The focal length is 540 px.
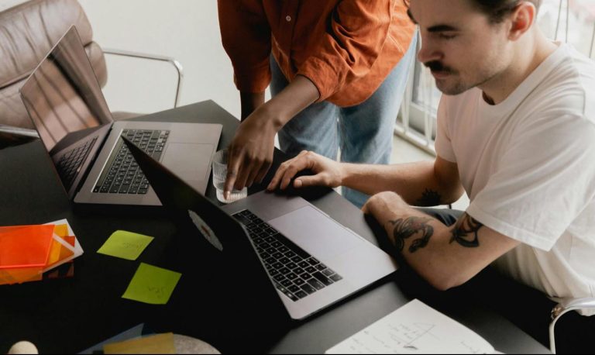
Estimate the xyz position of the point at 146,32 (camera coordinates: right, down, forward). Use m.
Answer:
(-0.76, -0.72, 2.70)

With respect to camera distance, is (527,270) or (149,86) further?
(149,86)

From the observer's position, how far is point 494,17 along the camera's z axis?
1.01 meters

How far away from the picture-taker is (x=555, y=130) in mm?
975

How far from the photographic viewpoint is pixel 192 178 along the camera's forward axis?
1.34 m

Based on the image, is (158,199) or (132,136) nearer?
(158,199)

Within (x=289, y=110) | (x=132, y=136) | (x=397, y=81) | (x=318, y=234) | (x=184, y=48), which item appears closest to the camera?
(x=318, y=234)

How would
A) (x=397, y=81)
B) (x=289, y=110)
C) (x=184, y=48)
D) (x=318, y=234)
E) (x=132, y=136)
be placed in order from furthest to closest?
1. (x=184, y=48)
2. (x=397, y=81)
3. (x=132, y=136)
4. (x=289, y=110)
5. (x=318, y=234)

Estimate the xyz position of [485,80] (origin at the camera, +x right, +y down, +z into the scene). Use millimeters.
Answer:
(385, -199, 1105)

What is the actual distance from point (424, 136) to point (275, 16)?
167 centimetres

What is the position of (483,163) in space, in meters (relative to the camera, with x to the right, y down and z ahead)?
(0.42, -0.03, 1.22)

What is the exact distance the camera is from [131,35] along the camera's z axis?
8.76 feet

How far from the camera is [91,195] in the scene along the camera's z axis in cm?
127

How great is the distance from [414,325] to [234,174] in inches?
20.2

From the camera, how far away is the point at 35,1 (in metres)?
2.15

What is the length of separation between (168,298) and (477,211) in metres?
0.59

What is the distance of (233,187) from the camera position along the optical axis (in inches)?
47.8

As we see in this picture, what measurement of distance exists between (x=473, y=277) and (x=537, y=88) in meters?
0.44

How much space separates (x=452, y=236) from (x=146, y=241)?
625 mm

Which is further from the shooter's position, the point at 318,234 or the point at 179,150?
the point at 179,150

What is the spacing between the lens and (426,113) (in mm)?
2793

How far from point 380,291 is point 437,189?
0.60m

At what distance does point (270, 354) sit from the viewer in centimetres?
84
